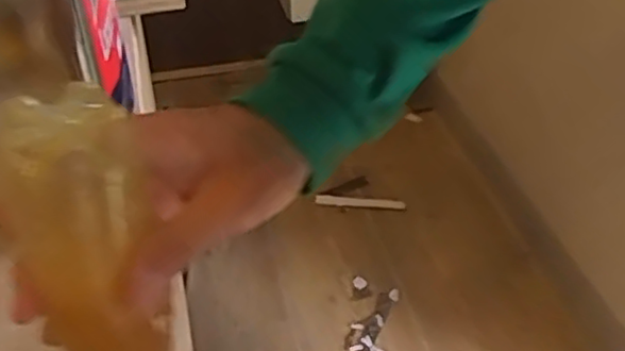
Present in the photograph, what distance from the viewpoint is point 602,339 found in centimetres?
109.1

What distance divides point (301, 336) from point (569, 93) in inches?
22.81

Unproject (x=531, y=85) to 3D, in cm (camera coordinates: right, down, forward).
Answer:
(30.1, -12.5, 96.1)

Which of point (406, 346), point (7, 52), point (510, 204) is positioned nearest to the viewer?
point (7, 52)

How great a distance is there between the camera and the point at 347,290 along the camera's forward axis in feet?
4.085

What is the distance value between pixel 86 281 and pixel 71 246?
1.7cm

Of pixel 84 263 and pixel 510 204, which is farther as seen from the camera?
pixel 510 204

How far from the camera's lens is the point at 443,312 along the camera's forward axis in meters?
1.232

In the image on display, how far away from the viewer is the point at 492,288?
125.5 cm

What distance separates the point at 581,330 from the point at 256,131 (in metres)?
0.947

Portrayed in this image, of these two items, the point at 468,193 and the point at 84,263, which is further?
the point at 468,193

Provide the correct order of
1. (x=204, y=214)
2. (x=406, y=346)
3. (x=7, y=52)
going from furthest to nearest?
(x=406, y=346)
(x=7, y=52)
(x=204, y=214)

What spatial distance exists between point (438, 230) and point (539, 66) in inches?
17.51

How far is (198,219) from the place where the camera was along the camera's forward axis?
28.9 cm

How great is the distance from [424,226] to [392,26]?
996 millimetres

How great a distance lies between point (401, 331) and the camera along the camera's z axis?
1.192 m

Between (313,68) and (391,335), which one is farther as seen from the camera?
(391,335)

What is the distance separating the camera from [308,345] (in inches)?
46.19

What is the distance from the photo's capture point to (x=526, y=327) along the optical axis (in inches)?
45.54

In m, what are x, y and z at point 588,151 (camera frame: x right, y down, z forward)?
(0.363, -0.033, 0.930)

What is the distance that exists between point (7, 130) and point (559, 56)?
0.845 meters

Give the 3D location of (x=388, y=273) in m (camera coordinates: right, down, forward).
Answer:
(0.137, 0.178, 1.270)

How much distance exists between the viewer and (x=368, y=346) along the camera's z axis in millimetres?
1157
